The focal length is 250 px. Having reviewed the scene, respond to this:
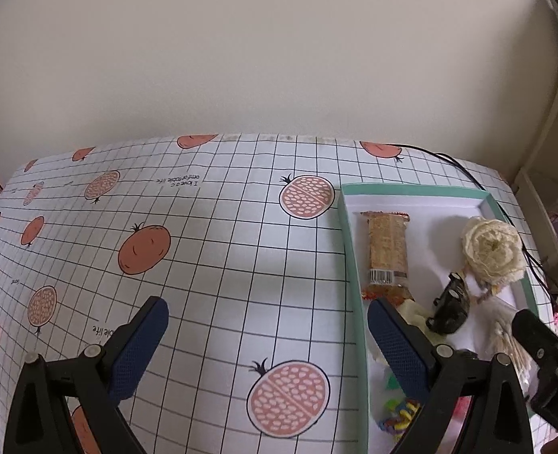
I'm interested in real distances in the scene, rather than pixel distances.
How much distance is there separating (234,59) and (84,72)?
1.059 ft

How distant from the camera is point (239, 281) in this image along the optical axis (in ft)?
0.740

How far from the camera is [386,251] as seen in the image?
0.676 ft

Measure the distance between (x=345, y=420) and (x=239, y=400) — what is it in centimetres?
8.8

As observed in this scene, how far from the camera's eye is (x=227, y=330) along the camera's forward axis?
19.8 centimetres

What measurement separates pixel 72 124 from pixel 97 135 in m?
0.088

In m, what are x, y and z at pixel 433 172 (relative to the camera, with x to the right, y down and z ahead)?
(0.231, -0.081, 0.309)

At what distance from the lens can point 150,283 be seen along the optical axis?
224 millimetres

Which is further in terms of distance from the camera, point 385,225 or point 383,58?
point 383,58

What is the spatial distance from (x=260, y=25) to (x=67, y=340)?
0.470 meters

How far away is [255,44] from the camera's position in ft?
0.938

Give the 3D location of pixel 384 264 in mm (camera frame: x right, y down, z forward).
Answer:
(91, 32, 199)

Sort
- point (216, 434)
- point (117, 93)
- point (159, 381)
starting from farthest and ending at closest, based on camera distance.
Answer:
point (117, 93) > point (159, 381) > point (216, 434)

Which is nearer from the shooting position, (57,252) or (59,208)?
(57,252)

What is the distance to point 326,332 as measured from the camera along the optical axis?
195 millimetres

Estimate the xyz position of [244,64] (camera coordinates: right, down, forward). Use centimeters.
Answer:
(-4.9, -24.5, 31.3)

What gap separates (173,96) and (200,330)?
0.376 metres

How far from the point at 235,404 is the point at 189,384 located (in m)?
0.043

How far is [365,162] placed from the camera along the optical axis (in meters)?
0.319

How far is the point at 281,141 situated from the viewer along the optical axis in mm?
348

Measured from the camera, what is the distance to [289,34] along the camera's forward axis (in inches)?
10.57

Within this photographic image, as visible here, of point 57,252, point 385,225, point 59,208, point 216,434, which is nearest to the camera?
point 216,434

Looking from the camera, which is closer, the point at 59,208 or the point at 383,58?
the point at 383,58
